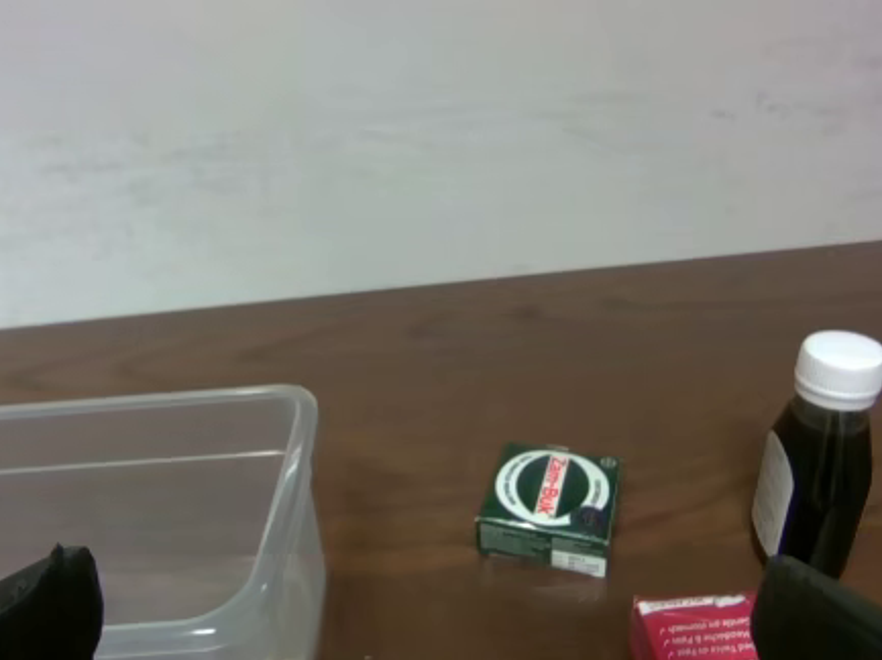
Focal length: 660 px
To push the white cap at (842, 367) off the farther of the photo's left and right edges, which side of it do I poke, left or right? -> Right.
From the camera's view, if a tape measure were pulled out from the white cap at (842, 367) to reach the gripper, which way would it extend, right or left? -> Left.
